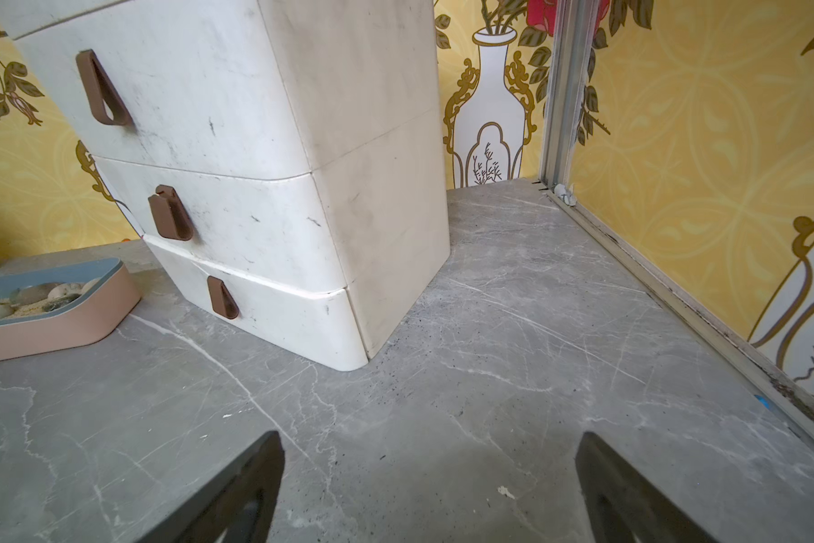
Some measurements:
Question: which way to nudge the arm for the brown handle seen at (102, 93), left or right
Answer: Confirmed: left.

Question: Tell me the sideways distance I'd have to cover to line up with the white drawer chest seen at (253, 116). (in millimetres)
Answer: Best guess: 83 millimetres left.

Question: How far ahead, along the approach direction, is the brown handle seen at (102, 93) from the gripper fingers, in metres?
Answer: About 0.146 metres, forward only.

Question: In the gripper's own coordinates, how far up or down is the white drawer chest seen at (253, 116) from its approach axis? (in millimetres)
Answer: Shift 85 millimetres up.

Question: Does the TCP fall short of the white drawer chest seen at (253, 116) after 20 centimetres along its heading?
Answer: no

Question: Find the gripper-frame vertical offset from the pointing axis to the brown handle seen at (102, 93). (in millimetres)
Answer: You'd move 96 millimetres up.

